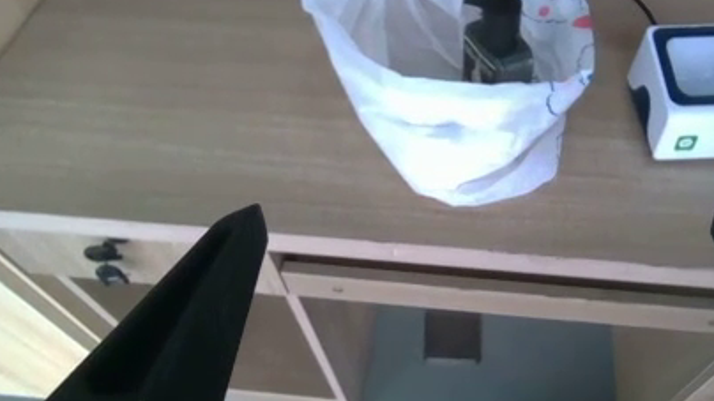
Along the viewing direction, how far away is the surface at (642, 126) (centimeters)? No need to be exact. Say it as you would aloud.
Fifty-three centimetres
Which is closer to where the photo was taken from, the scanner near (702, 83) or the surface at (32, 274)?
The scanner near (702, 83)
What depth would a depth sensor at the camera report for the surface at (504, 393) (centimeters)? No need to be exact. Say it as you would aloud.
One hundred ten centimetres
